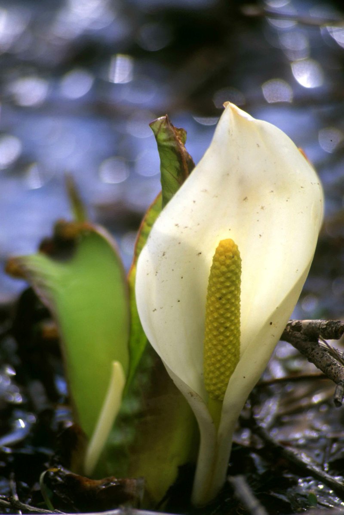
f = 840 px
How broad is the skunk cabbage flower (centimeters)? Digits only. 6.3
Next: the leaf with brown edge @ (171, 156) or the emerging young leaf @ (87, 316), which is closer to the camera? leaf with brown edge
width of the textured yellow florets (centimeters)? Digits only. 1.3
The skunk cabbage flower — how long is it (centimeters)? Digits only. 15.2
What is the maximum extent of the pale green stem (centimeters)? Digits only. 4.9
The textured yellow florets, length end to end (centimeters)? Digits only. 6.2
